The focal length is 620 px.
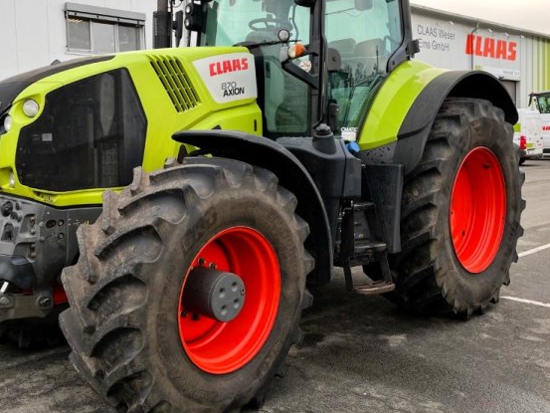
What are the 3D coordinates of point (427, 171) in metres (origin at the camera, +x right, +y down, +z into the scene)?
(1.01, -0.24, 4.22)

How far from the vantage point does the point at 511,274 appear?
6413 millimetres

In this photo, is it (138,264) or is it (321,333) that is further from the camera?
(321,333)

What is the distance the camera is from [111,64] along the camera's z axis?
10.9ft

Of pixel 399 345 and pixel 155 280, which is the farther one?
pixel 399 345

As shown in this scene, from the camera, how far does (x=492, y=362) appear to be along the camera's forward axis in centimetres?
392

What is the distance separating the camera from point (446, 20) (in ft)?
87.7

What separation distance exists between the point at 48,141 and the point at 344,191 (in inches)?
67.7

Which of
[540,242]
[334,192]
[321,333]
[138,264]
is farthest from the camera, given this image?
[540,242]

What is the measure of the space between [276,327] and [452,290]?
5.52 feet

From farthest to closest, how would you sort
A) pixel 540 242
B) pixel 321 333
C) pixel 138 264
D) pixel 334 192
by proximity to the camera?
pixel 540 242
pixel 321 333
pixel 334 192
pixel 138 264

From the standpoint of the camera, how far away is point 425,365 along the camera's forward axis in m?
3.85

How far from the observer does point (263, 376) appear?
3.14 meters

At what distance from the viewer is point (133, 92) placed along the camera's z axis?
3336 mm

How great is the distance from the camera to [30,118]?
10.3 feet

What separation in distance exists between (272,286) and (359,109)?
1.60m

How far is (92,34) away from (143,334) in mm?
13798

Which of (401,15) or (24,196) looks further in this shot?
(401,15)

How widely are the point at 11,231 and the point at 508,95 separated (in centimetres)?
408

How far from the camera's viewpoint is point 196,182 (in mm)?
2803

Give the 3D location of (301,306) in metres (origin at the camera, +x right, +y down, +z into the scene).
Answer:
(0.14, 0.52, 3.29)

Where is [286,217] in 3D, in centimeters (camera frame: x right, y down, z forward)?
(6, 5, 316)

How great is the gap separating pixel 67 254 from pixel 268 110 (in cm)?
163
